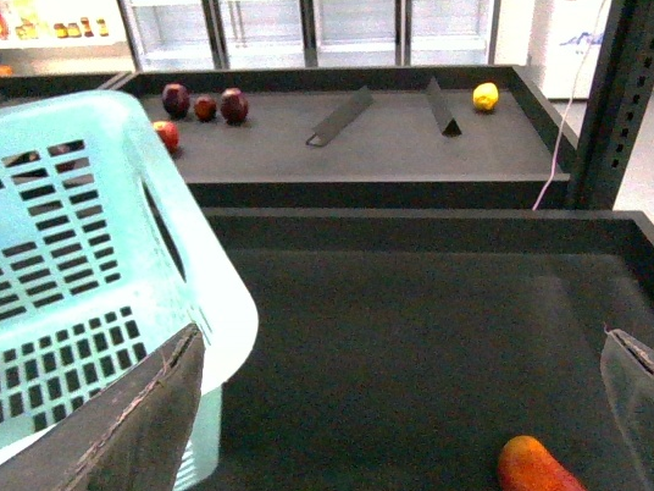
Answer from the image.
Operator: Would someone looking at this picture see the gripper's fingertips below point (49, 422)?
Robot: No.
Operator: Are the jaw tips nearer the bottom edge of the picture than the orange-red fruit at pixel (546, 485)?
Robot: No.
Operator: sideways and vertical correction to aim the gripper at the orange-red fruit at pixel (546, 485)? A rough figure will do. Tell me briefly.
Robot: Move the gripper 16 centimetres to the right and 34 centimetres down.
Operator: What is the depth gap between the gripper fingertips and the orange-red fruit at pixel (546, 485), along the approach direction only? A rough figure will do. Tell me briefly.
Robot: Approx. 19 centimetres.
